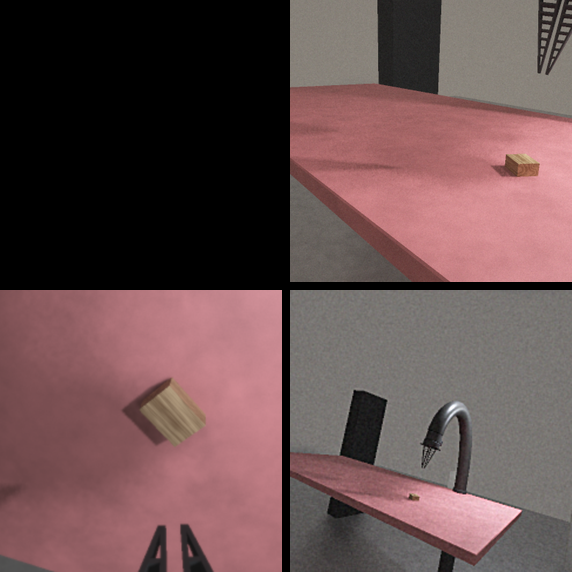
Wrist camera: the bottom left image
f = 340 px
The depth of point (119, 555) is 0.394 m.
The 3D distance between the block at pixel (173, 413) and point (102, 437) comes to 0.080 m.
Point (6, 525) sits 0.401 m from the camera.
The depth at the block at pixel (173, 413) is 0.274 m.
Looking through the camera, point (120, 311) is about 0.262 m away.
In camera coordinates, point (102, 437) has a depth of 0.322 m.
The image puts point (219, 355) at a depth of 0.264 m.
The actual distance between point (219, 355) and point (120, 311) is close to 0.083 m.
